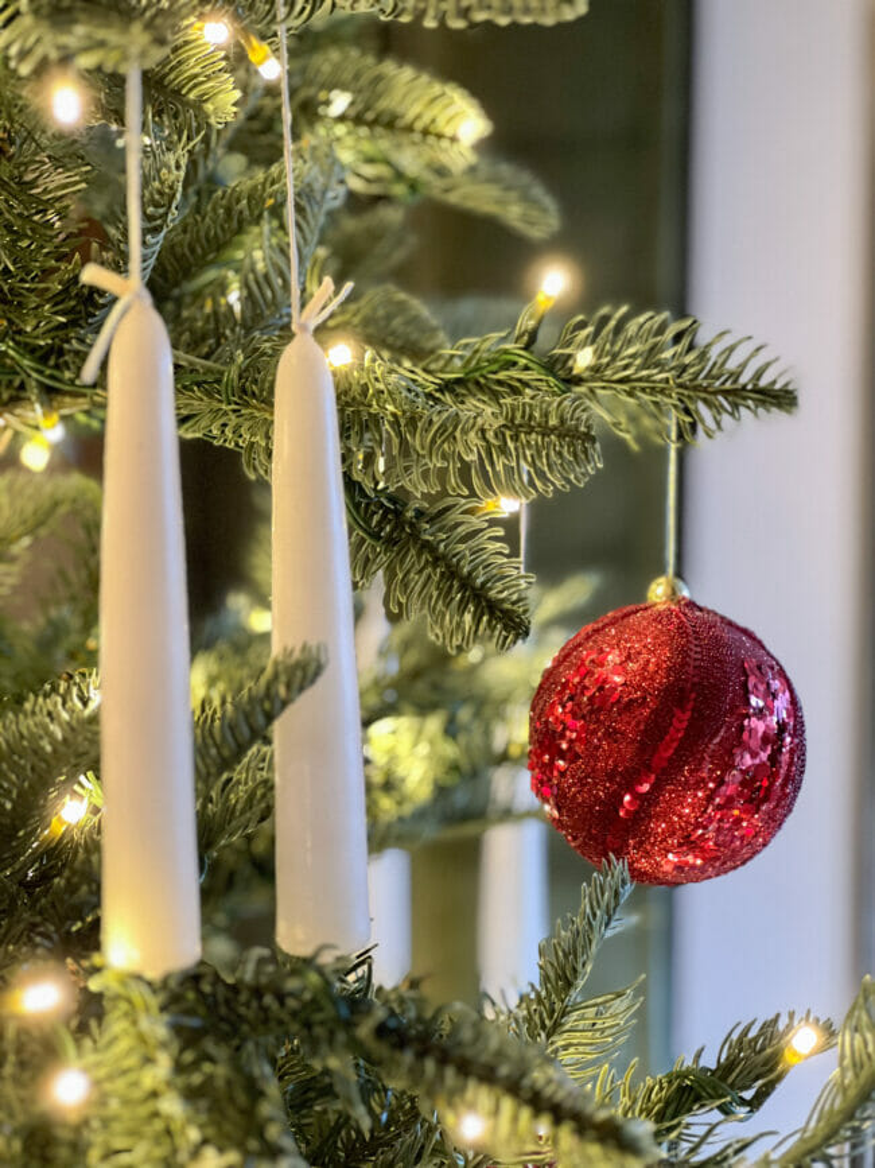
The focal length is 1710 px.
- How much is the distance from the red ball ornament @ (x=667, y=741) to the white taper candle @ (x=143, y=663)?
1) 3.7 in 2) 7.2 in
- 2
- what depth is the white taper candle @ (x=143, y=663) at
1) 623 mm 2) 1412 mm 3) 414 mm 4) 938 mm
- 3
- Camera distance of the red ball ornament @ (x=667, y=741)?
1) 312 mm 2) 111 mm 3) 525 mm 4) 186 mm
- 3
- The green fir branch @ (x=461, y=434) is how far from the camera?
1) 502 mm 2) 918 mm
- 1
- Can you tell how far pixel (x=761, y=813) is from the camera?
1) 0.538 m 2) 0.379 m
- 1
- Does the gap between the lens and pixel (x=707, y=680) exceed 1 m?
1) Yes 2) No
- 2
